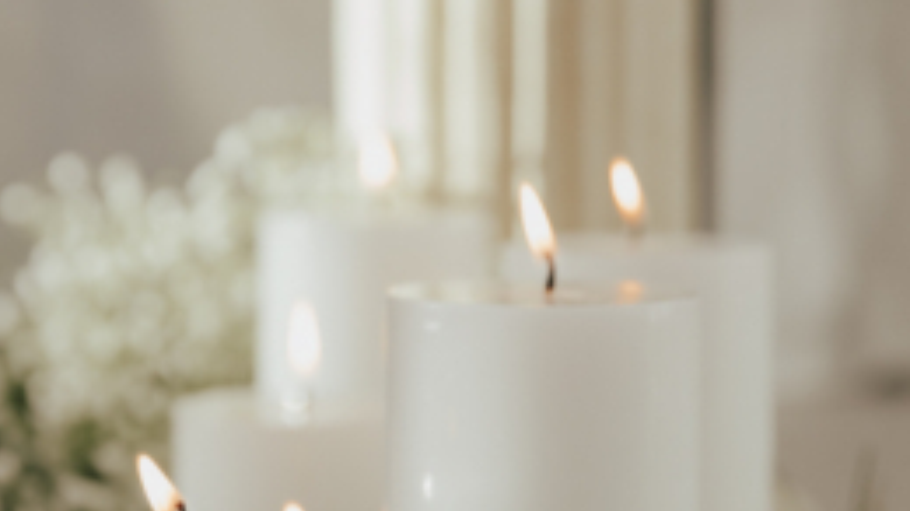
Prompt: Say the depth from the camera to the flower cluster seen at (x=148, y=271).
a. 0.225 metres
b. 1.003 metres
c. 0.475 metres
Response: b. 1.003 metres

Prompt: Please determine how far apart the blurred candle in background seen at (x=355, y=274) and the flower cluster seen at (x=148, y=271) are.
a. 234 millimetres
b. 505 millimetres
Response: a. 234 millimetres

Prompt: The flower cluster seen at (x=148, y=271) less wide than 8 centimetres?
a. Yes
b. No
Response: b. No

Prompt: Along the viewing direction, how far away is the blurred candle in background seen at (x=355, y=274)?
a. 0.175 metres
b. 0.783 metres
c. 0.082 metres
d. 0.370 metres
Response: b. 0.783 metres

